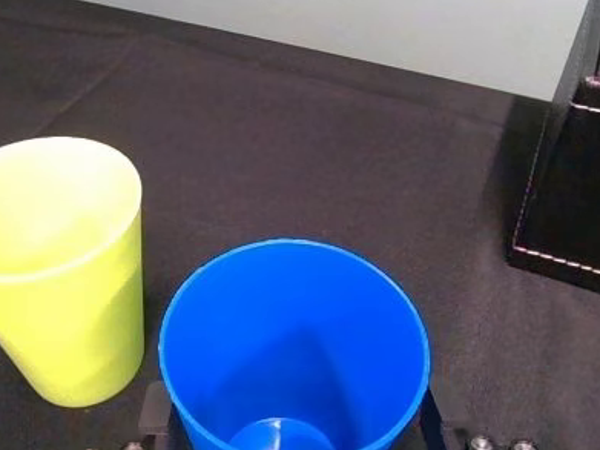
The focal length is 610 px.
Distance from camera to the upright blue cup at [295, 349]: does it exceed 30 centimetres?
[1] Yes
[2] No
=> 2
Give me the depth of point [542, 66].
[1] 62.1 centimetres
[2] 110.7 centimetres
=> 1
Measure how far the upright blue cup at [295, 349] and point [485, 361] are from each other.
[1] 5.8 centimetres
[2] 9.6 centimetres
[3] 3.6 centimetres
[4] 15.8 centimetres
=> 2
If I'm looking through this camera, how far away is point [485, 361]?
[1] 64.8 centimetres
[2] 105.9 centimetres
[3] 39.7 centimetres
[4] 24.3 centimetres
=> 4
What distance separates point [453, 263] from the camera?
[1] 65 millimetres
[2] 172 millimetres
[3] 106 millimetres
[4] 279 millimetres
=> 4
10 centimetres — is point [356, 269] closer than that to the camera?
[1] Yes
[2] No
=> 2
